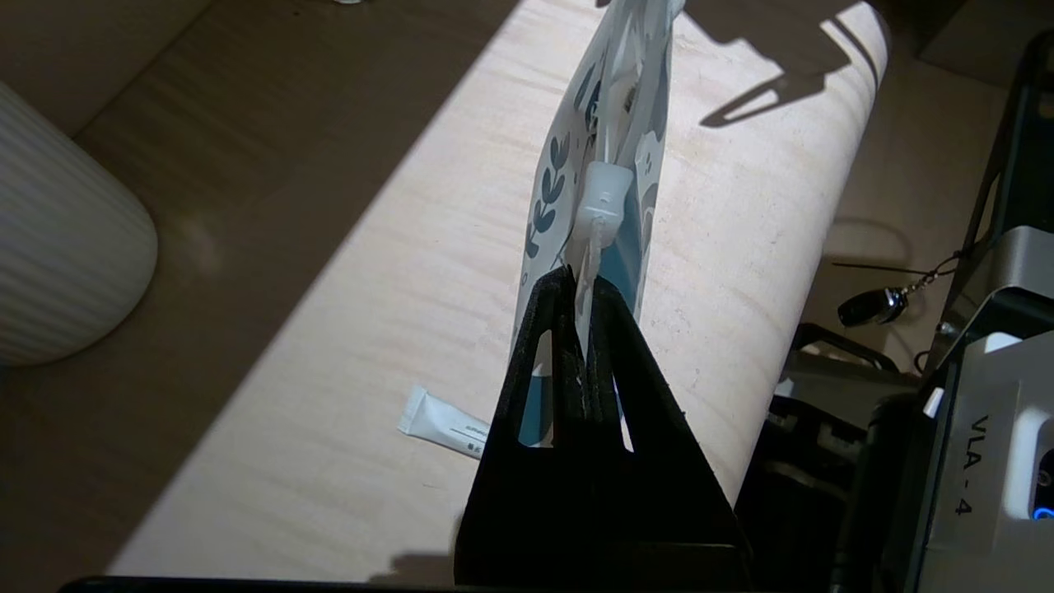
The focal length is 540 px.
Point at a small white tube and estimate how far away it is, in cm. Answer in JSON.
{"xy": [444, 426], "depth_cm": 21.0}
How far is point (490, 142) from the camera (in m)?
0.270
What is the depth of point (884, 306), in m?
0.485
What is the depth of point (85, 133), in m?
0.263
